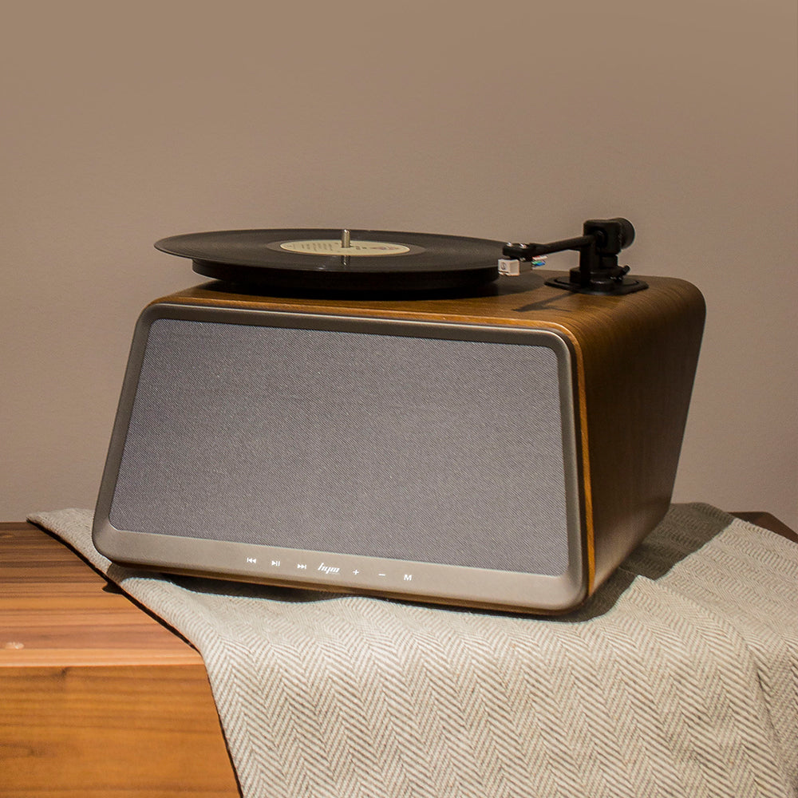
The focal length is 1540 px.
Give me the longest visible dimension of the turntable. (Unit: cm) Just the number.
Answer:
42.6
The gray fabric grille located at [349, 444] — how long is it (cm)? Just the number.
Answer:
31.8
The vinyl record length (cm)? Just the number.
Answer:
26.8
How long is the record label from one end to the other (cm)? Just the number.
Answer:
11.6
